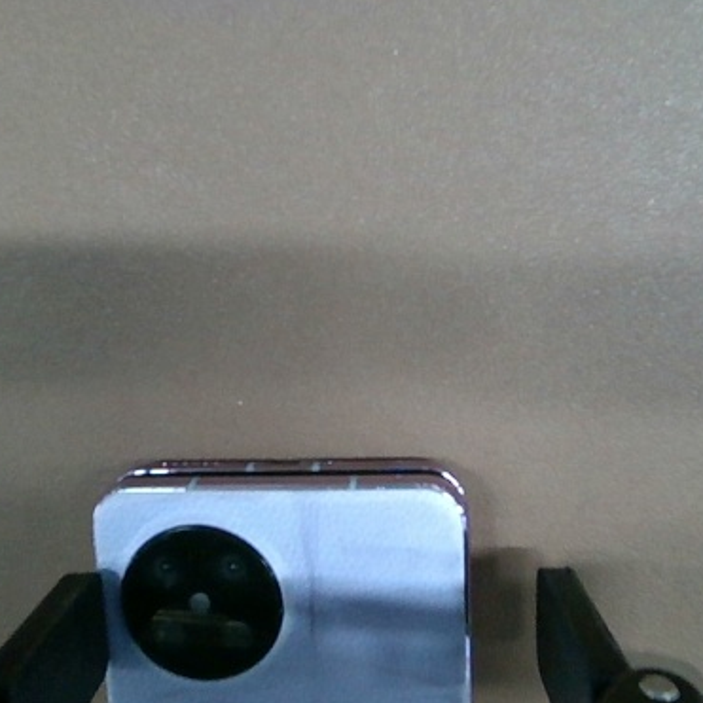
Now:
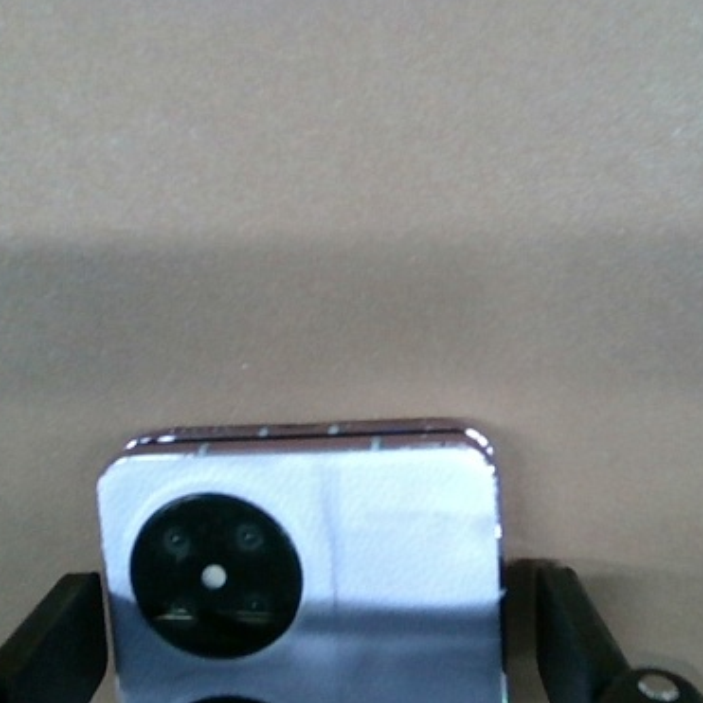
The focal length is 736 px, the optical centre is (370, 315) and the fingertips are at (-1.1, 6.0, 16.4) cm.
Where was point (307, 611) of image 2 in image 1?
[286, 638]
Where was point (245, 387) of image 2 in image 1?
[234, 411]
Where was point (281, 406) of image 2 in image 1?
[268, 433]
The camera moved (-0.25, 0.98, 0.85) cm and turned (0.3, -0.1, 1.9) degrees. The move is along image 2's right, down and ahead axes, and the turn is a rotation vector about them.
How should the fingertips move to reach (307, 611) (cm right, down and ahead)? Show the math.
Match in image 1: (286, 638)
Lens distortion: small
With the camera's turn undone = (286, 638) rotated by (-0.3, 0.1, -1.9) degrees = (298, 645)
Parallax in y = 645 - 611 = 34 px
Pixels from centre = 645 - 315 = 330 px
Depth = (focal length * move down - pixels from centre * move ahead) / parallax = (736 * 0.98 - 330 * 0.85) / 34 = (721.28 - 280.5) / 34 = 440.78 / 34 = 13.0 cm
Right of the camera = (x - centre x) * depth / focal length = (307 - 370) * 13.0 / 736 = -1.1 cm
Down from the camera = (y - centre y) * depth / focal length = (611 - 315) * 13.0 / 736 = 5.2 cm
Offset = (right, down, depth) - fingertips = (-1.1, 5.2, 13.0) - (-1.1, 6.0, 16.4) = (0.0, -0.8, -3.4) cm
Would closing now pinch that exact spot? maybe
